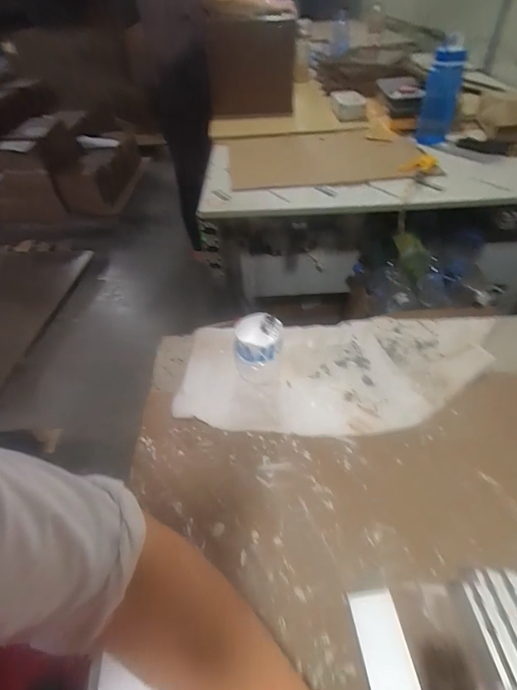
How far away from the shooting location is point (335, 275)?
1512 millimetres

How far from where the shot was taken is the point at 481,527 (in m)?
0.390

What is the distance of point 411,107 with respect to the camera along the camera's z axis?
50.81 inches

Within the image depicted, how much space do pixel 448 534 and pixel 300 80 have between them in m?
1.954

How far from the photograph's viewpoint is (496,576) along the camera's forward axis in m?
0.323

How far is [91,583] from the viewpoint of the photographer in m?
0.203

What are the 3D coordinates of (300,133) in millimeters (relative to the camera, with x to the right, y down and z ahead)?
(165, -831, 1436)

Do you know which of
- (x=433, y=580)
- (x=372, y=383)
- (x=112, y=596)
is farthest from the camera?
(x=372, y=383)

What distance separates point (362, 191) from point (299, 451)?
83.4cm

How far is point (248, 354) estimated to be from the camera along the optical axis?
0.499m

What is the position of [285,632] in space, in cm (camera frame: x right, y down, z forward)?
(2.5, 26.1, 33.3)

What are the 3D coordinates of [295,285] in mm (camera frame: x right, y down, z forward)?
(163, -264, 1618)

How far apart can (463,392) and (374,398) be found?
11.9 centimetres

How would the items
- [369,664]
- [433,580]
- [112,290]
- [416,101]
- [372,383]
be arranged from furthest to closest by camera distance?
[112,290]
[416,101]
[372,383]
[433,580]
[369,664]

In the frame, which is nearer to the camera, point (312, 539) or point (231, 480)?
point (312, 539)

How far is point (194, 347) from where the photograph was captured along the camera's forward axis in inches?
23.59

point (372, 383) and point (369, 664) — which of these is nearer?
point (369, 664)

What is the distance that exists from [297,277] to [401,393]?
44.28 inches

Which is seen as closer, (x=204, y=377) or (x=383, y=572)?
(x=383, y=572)

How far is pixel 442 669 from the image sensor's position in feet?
1.027

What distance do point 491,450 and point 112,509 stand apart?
0.439 m

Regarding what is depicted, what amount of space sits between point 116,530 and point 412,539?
0.312m

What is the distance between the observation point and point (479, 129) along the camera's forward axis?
4.036 feet
